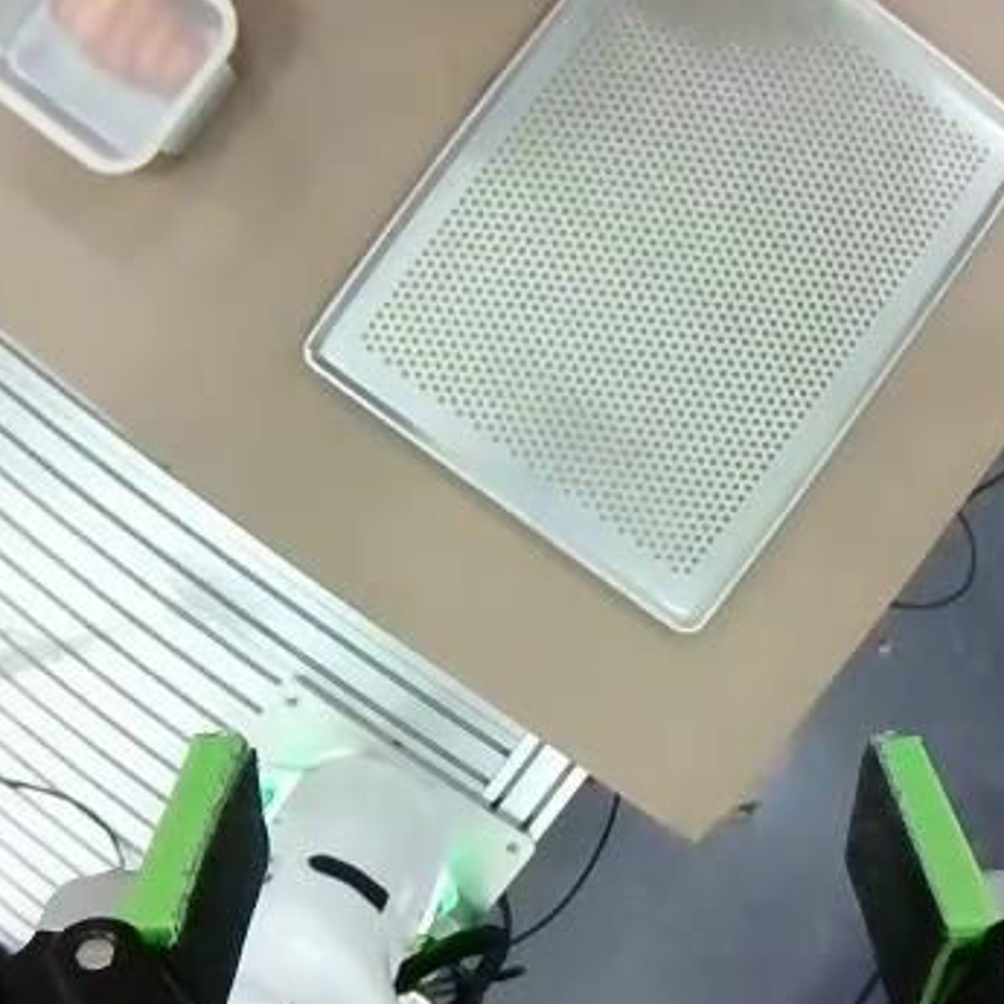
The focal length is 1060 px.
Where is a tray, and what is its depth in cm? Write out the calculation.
Pixel: (673, 242)
Edges: (481, 102), (874, 393)
Span in pixels = √((874 - 481)² + (393 - 102)²) = 489 px
Physical span ≈ 30.7 cm
Depth = focal length · physical span / span in pixels = 1060 · 30.7 / 489 = 66.5 cm
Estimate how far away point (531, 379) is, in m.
0.654
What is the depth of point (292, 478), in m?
0.661
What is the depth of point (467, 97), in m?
0.641
